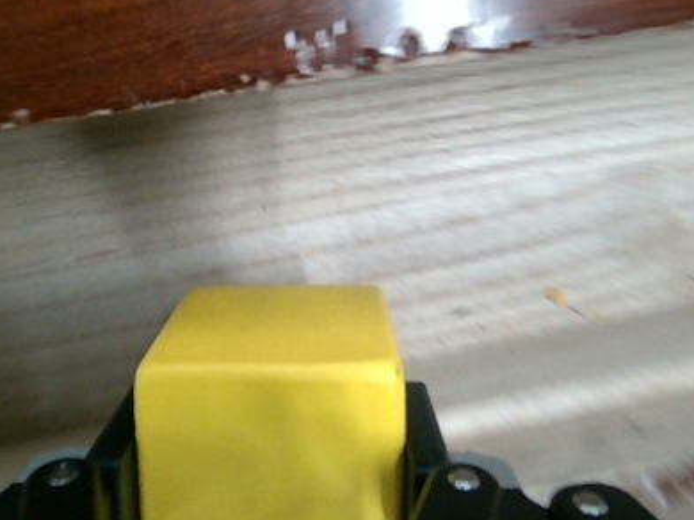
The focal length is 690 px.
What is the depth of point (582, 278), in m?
0.248
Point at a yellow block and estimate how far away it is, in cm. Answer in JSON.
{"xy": [267, 387], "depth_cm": 12.7}
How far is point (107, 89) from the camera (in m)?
0.135
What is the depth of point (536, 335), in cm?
24.6
